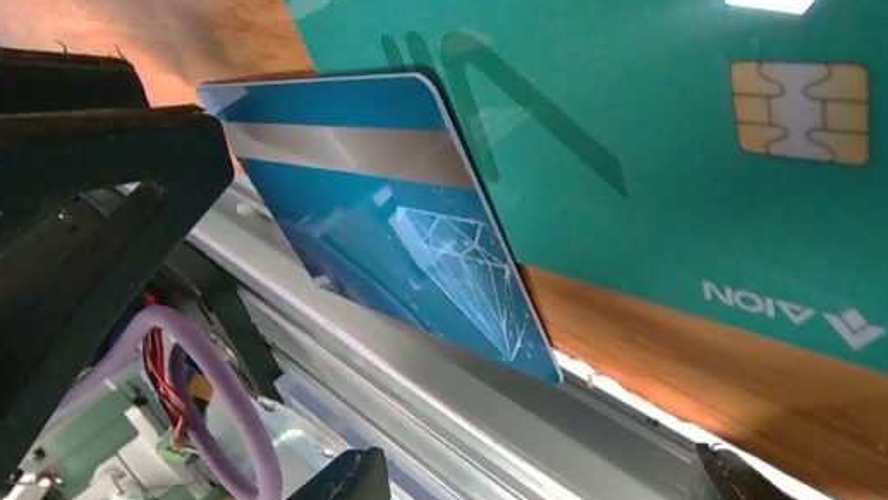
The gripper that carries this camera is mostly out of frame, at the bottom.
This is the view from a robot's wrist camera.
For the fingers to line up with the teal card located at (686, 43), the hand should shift 0.012 m to the right.
